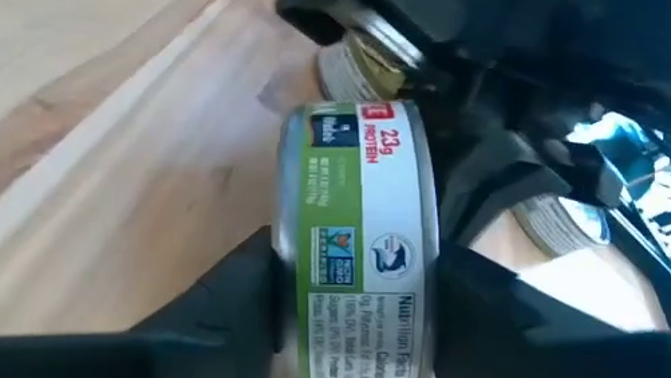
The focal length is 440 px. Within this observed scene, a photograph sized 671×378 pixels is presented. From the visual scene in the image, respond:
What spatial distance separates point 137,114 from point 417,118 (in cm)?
10.6

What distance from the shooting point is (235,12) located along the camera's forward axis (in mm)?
223

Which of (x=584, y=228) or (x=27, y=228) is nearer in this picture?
(x=27, y=228)

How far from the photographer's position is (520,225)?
0.332 metres

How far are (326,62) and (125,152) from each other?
5.07 inches

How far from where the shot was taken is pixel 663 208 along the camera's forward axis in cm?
272.4

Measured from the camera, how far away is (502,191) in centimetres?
16.8

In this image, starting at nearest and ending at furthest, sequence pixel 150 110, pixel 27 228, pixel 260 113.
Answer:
pixel 27 228, pixel 150 110, pixel 260 113

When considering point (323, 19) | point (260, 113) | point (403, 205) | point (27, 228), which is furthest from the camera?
point (260, 113)

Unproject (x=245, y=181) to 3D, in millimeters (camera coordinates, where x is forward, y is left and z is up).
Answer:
(174, 36, 3)

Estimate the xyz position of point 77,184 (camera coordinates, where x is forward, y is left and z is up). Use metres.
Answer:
(0.128, 0.079, 0.001)

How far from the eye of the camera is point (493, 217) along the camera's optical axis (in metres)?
0.177

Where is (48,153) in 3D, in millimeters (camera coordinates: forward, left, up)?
(126, 87, 11)

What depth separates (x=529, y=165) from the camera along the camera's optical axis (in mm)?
165

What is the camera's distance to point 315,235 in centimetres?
8.6

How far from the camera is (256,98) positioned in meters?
0.202

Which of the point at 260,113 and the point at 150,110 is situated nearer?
the point at 150,110

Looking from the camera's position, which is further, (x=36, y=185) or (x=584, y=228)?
(x=584, y=228)

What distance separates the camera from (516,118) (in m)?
0.159

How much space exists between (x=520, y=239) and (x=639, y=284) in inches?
8.95

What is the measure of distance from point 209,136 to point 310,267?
10.5cm

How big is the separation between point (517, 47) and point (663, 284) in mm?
461
